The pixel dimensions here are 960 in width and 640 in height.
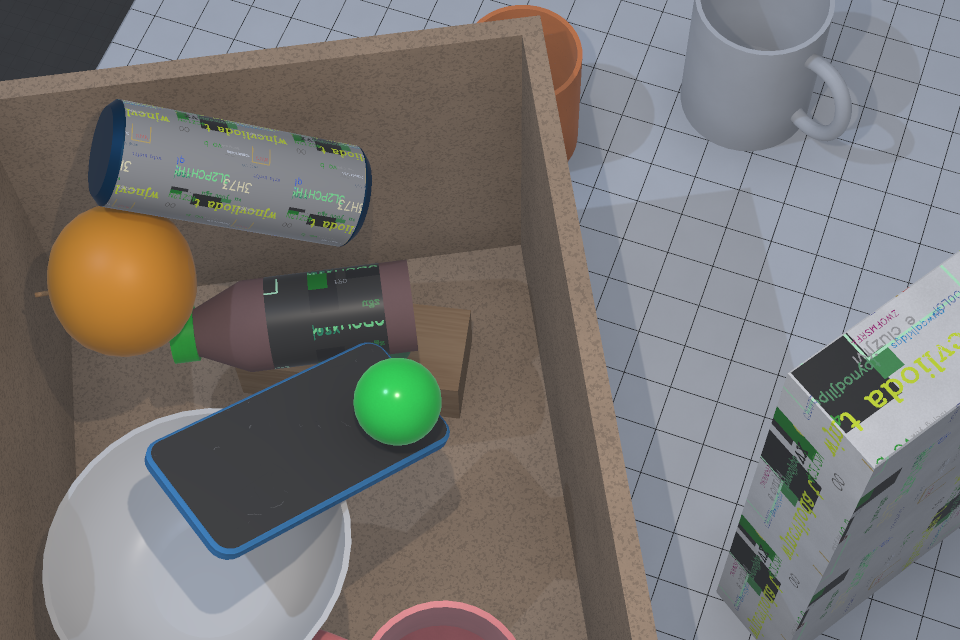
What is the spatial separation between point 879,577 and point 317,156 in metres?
0.378

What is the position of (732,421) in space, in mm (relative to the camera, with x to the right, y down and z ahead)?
(149, 60, 1032)

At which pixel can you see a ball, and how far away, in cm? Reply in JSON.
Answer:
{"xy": [397, 401], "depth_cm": 83.3}

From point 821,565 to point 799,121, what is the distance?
1.197 feet

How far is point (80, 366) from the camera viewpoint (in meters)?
1.052

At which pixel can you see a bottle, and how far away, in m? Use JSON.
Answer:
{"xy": [302, 318], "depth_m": 0.906}

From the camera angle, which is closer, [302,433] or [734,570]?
[302,433]

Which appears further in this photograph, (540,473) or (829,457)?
(540,473)

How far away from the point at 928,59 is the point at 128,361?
549 millimetres

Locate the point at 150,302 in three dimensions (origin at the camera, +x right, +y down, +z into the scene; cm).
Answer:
(-16.1, -0.9, 85.6)

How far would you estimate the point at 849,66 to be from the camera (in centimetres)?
114.5

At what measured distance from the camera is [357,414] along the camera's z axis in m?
0.847

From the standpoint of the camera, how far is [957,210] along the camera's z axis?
1095 mm

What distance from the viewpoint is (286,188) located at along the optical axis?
0.868 m

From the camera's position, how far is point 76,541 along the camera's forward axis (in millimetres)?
866

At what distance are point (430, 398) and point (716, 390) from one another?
25.9 centimetres

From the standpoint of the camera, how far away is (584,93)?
3.737 feet

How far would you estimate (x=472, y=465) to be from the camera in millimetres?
1018

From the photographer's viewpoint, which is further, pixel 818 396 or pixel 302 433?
pixel 302 433
